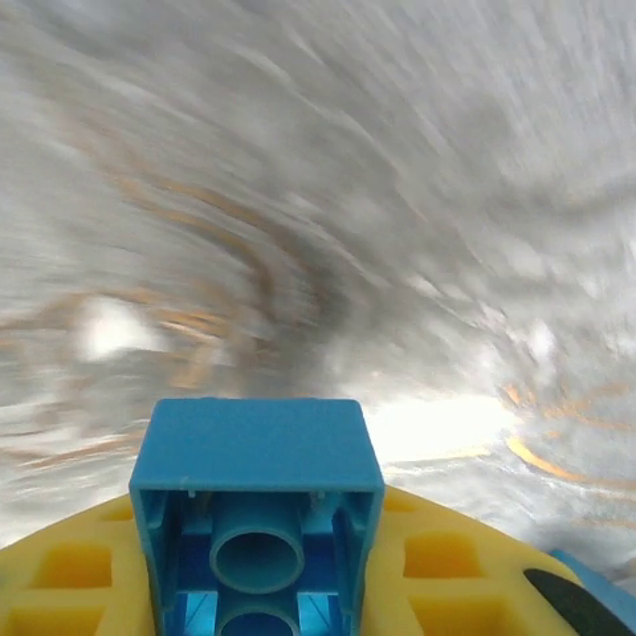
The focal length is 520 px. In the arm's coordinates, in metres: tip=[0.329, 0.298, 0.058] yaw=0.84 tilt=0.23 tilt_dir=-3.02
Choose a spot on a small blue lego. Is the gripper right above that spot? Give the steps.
Small blue lego: pixel (252, 451)
Spot straight below the gripper: (254, 514)
Gap right in the image: about 0.003 m
Gap up in the image: about 0.025 m
Image right, in the arm's axes = (cos(yaw), sin(yaw)) = (cos(0.84), sin(0.84)) = (0.667, 0.745)
Image up, in the arm's axes = (-sin(yaw), cos(yaw)) = (-0.745, 0.667)
Move = gap right * image right + gap up * image up = 0.003 * (0.667, 0.745) + 0.025 * (-0.745, 0.667) = (-0.017, 0.019) m
Target = tip + move = (0.329, 0.298) + (-0.017, 0.019) = (0.312, 0.317) m
Length of the move = sqrt((-0.017)^2 + 0.019^2) = 0.025 m
Lined up (within 0.02 m)? 0.025 >= 0.02, so no
